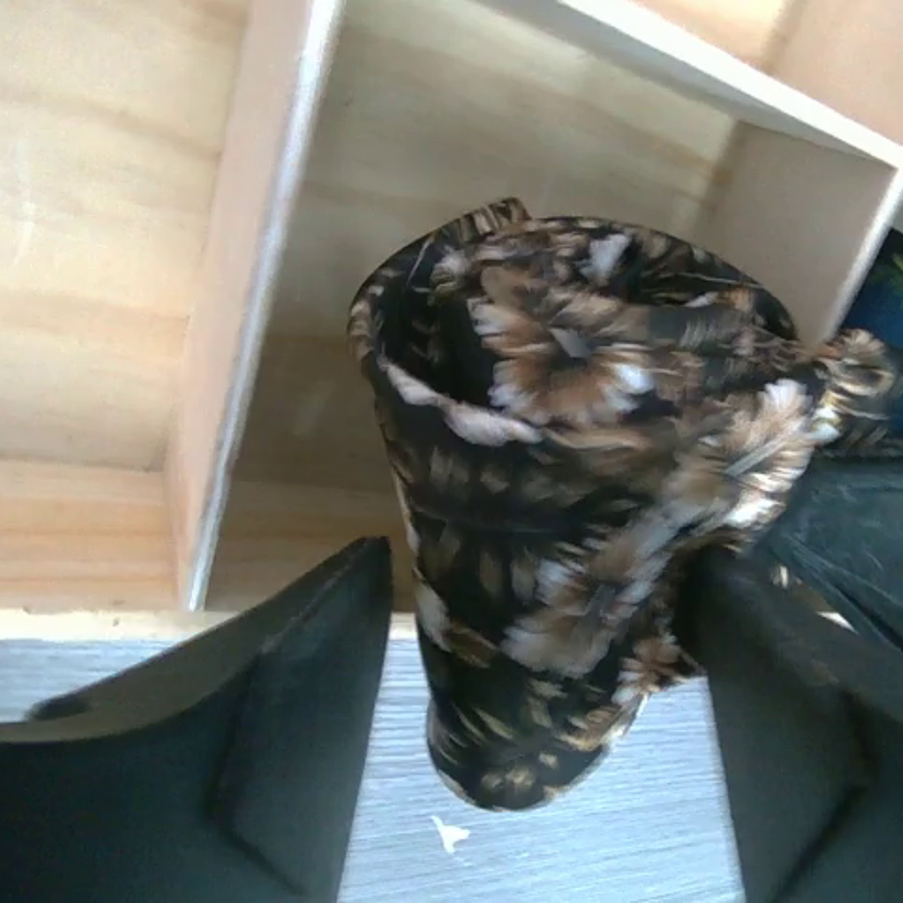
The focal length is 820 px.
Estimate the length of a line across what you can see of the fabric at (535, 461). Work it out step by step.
Actual size ~ 5.7 cm
Edge pixels: (351, 319), (678, 572)
Size in pixels = sqrt((678 - 351)**2 + (572 - 319)**2) = 413 px
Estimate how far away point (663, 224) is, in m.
0.19
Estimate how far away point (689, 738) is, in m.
0.32
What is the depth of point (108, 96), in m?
0.13
